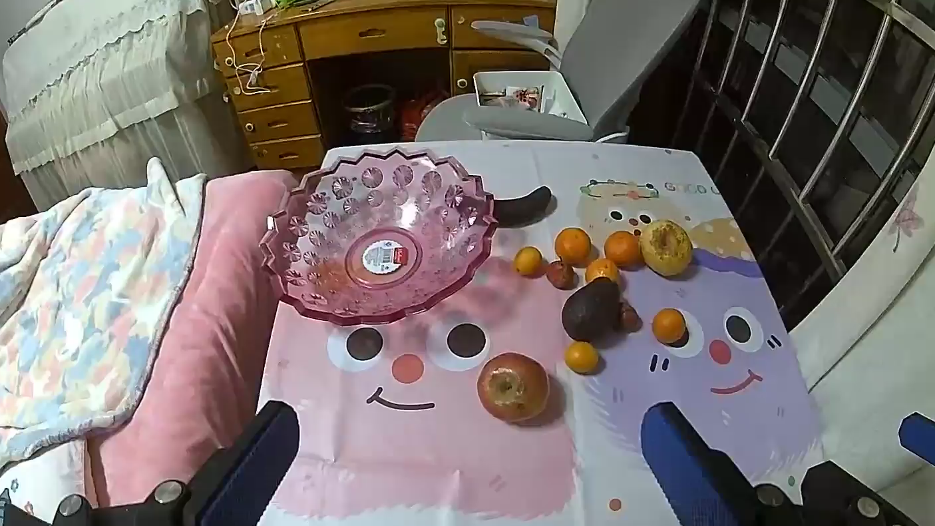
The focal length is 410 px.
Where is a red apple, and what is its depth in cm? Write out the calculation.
Location: (514, 383)
Endpoints: (477, 387), (548, 387)
Span in pixels = 548 - 477 = 71 px
Physical span ≈ 6.6 cm
Distance = focal length × physical span / span in pixels = 410 × 6.6 / 71 = 38.1 cm
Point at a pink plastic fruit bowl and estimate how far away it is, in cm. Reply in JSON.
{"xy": [376, 236], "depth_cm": 53.6}
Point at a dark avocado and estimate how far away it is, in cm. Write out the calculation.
Location: (591, 311)
Endpoints: (579, 289), (608, 333)
Span in pixels = √((608 - 579)² + (333 - 289)²) = 53 px
Physical span ≈ 5.6 cm
Distance = focal length × physical span / span in pixels = 410 × 5.6 / 53 = 43.3 cm
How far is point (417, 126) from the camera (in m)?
1.610
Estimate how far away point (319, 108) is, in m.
1.362
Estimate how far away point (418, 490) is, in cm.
35.5
